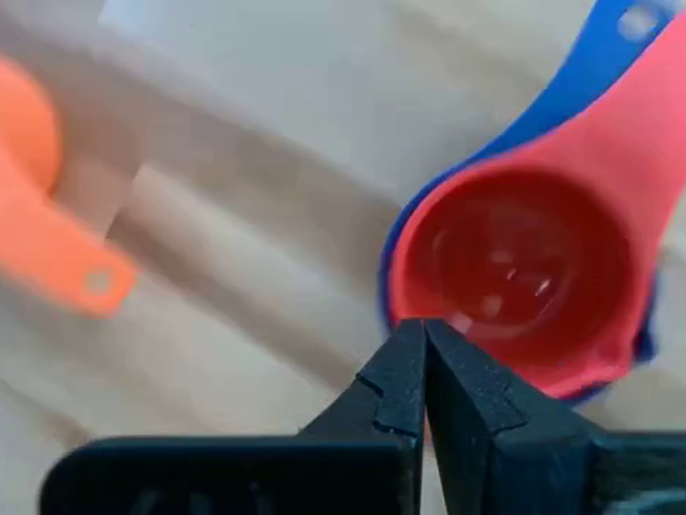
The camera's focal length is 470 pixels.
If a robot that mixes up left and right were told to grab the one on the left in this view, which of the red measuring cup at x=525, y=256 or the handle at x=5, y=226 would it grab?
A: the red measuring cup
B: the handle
A
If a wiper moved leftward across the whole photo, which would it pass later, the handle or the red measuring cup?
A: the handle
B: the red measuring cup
A
